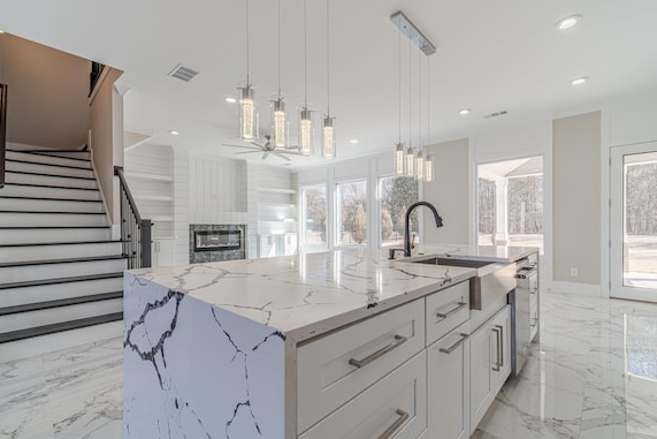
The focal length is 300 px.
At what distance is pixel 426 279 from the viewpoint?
1.22 meters

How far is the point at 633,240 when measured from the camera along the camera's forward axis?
13.7 feet

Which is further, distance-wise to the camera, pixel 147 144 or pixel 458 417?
pixel 147 144

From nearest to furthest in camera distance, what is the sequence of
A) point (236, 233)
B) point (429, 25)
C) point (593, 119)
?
point (429, 25), point (593, 119), point (236, 233)

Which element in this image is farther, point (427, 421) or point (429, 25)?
point (429, 25)

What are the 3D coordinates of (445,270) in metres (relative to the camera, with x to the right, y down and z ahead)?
(0.59, 0.25, 1.50)

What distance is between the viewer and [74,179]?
481cm

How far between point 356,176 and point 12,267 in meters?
6.12

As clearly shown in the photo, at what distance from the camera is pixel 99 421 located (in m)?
1.75

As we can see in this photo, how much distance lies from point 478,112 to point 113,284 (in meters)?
5.29

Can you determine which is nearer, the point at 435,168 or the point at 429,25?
the point at 429,25

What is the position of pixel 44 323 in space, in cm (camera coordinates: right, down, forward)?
(-257, 94, 280)

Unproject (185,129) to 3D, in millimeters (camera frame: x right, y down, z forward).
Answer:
(-2485, -1562, 5419)

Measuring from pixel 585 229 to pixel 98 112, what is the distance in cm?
760

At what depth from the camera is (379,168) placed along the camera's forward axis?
7153 mm

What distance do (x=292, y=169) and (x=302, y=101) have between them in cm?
484

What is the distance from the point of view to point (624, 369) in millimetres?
2233

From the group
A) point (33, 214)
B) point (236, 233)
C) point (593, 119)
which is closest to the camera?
point (33, 214)

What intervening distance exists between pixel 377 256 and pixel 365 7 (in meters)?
1.90

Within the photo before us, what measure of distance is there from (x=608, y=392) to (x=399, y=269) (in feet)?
5.82

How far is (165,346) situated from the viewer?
1.11 metres

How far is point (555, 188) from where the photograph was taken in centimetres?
477

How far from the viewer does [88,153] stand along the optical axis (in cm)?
563
